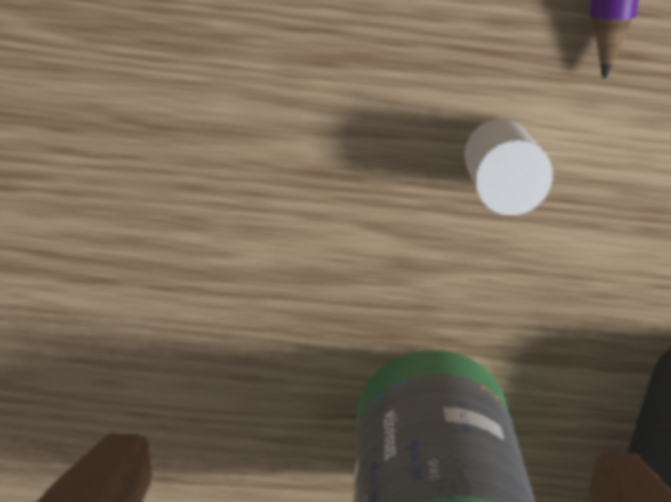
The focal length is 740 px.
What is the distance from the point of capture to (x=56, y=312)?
0.762 feet

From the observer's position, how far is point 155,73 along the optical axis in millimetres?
205

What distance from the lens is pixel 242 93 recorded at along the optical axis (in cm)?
20.6

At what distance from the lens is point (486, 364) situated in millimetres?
232

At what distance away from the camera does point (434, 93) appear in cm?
20.3

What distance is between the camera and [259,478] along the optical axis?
25.2 cm

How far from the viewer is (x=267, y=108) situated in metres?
0.207

